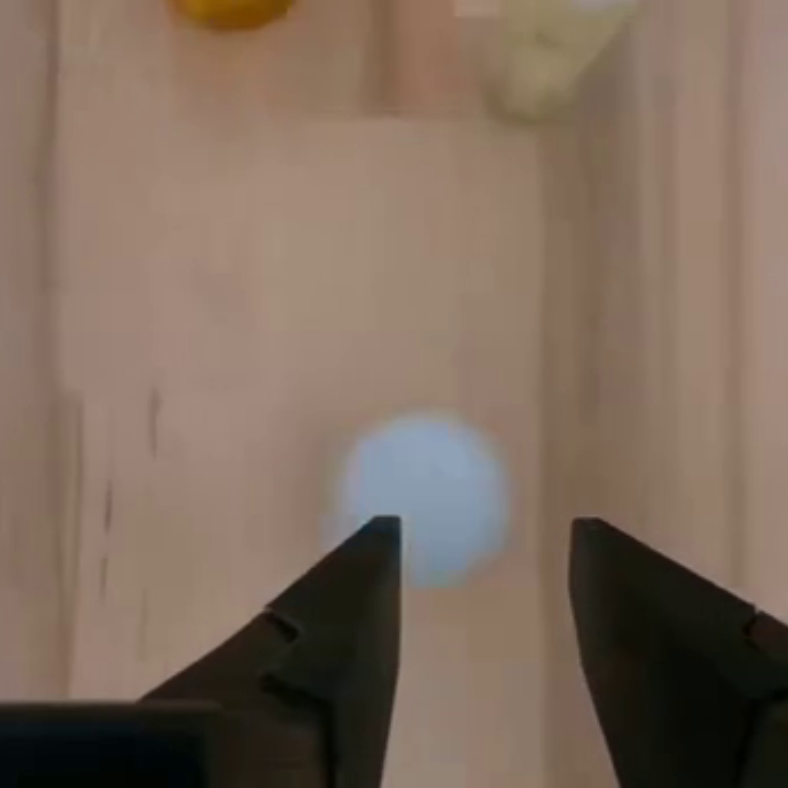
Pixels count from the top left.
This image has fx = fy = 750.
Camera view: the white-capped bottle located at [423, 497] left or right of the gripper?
Left
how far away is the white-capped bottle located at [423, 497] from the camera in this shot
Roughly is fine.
177 millimetres
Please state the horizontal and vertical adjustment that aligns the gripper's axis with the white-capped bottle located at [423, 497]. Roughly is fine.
Left: 12 millimetres, down: 24 millimetres
